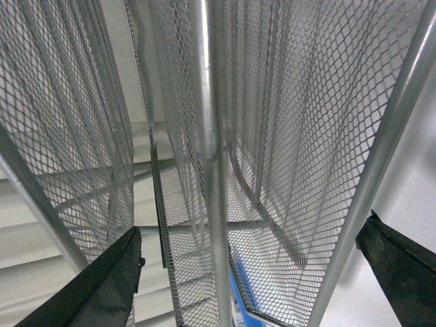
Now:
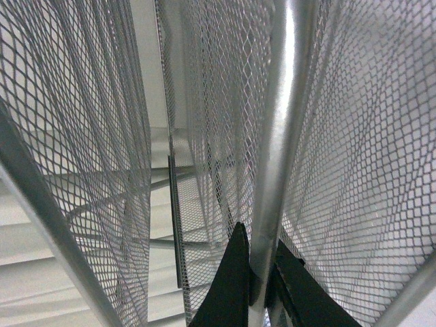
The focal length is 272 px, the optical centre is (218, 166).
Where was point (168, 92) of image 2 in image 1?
[145, 86]
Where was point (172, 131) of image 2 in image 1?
[151, 124]
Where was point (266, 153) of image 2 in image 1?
[197, 96]
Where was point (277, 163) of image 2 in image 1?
[207, 104]
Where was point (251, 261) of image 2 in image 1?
on the gripper
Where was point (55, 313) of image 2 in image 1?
hidden
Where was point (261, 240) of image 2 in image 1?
on the gripper
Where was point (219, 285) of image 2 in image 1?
on the gripper
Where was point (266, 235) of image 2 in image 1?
on the gripper
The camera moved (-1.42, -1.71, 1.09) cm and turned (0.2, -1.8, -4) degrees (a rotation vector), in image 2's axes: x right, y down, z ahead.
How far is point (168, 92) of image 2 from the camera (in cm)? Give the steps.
Same point in image 1: (145, 86)
Lens distortion: small
With the camera's turn undone = (145, 86) rotated by (-0.2, 1.8, 4) degrees = (160, 83)
Parallax in y = 83 − 92 = -9 px, too small to triangulate
Depth ≈ 38.3 cm
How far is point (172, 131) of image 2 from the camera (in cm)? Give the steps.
Same point in image 1: (151, 124)
Lens distortion: small
With the camera's turn undone = (151, 124) rotated by (-0.2, 1.8, 4) degrees = (163, 121)
Parallax in y = 121 − 131 = -10 px
Pixels from centre = 121 − 166 = -45 px
Depth = (focal length × move down − pixels from centre × move ahead) / parallax = (272 × (-1.71) − (-45) × 1.09) / (-10) = (-465.12 − (-49.05)) / (-10) = -416.07 / (-10) = 41.6 cm
